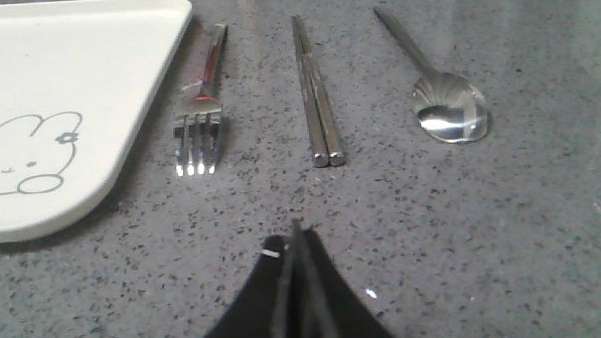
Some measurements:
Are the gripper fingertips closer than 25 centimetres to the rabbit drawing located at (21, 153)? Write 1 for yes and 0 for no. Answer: 1
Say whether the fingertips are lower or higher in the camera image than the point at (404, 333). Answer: higher
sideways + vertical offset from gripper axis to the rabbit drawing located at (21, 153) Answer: left 13.6 centimetres; down 2.5 centimetres
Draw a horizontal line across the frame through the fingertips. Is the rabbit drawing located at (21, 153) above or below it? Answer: above
